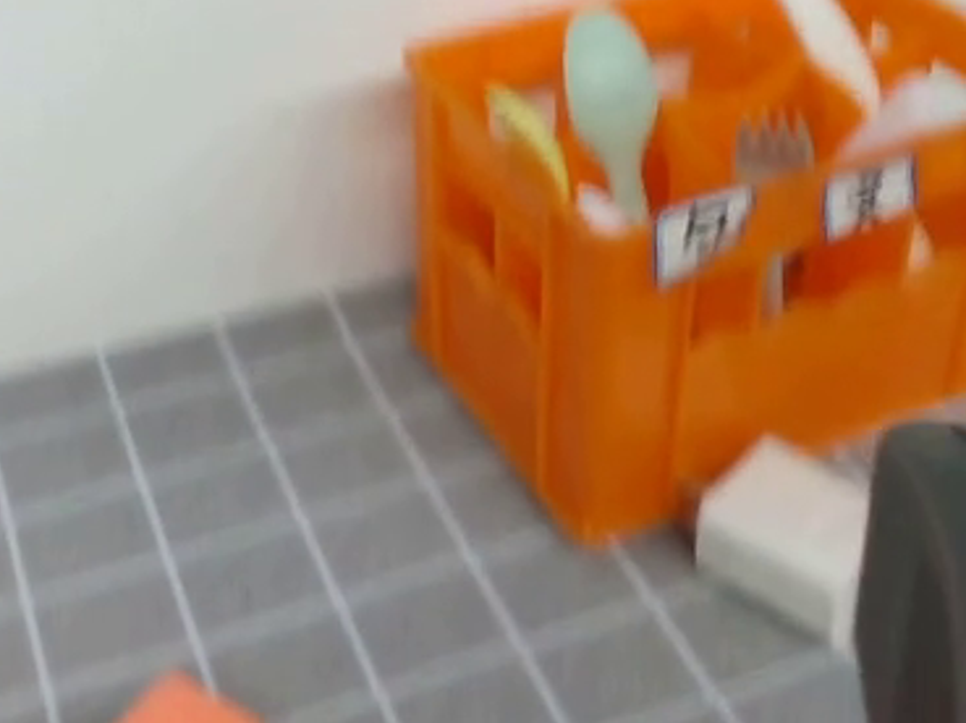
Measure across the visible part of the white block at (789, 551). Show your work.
True size ~ 5.1 cm
Opposite edges: (761, 602), (834, 475)
Apparent size = sqrt((834 - 761)**2 + (602 - 475)**2) = 146 px
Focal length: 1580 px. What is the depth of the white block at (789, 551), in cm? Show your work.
Distance = focal length * true size / apparent size = 1580 * 5.1 / 146 = 55.2 cm
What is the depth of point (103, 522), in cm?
56.6
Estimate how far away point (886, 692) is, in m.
0.11
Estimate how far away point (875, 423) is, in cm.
60.5
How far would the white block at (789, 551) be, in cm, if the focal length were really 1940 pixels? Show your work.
Distance = focal length * true size / apparent size = 1940 * 5.1 / 146 = 67.8 cm
